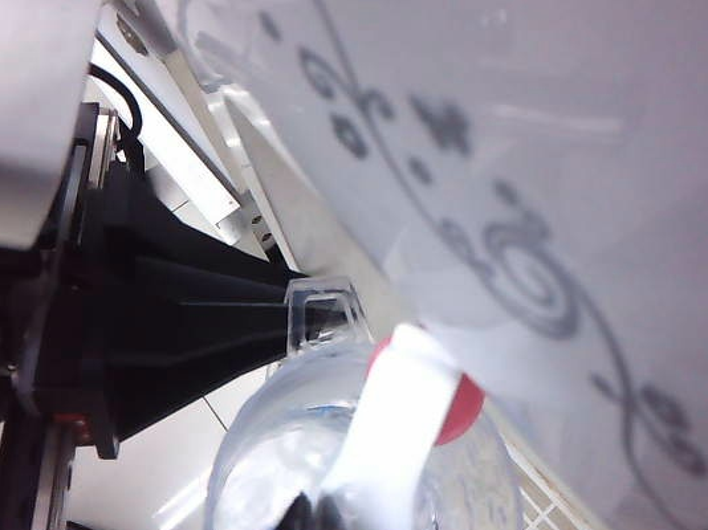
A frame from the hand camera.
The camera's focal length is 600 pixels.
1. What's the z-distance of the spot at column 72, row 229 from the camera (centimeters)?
16.7 cm.
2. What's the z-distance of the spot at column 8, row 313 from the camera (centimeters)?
14.6 cm.
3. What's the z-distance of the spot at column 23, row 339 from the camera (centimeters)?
14.7 cm.
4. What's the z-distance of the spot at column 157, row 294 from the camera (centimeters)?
17.5 cm.
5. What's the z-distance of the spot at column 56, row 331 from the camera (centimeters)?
15.2 cm.
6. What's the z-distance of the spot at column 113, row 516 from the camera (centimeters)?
55.0 cm.
